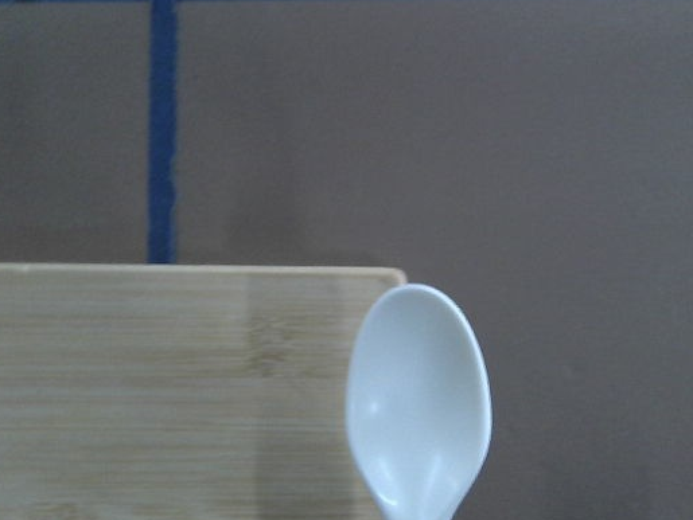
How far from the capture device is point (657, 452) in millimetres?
205

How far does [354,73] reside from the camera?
21.4 centimetres

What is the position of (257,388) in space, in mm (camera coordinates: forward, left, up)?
(190, 27, -39)

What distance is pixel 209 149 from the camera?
0.702ft

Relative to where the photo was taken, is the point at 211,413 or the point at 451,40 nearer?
the point at 211,413

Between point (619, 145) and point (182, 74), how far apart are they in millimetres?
150

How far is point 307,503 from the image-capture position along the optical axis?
0.188m

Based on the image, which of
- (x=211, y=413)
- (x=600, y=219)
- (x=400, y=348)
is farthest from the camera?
(x=600, y=219)

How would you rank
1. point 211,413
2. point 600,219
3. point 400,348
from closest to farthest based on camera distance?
point 400,348 < point 211,413 < point 600,219

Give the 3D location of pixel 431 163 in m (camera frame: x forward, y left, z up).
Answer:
(0.212, -0.029, 0.033)

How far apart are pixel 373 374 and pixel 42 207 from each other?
0.127 meters

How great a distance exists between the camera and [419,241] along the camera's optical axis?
0.209 metres

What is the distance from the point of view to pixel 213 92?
216 millimetres

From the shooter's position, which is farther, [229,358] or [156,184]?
[156,184]

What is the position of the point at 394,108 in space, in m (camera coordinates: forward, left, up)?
(0.213, -0.016, 0.051)

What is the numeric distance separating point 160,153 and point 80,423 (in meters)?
0.090

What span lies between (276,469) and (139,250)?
0.279 feet

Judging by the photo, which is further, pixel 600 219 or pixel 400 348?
pixel 600 219

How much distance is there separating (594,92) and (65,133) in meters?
0.180

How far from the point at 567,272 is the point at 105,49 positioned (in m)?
0.173

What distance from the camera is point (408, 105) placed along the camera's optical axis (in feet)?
0.699

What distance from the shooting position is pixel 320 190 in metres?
0.212

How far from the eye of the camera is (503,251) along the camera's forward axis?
209 mm
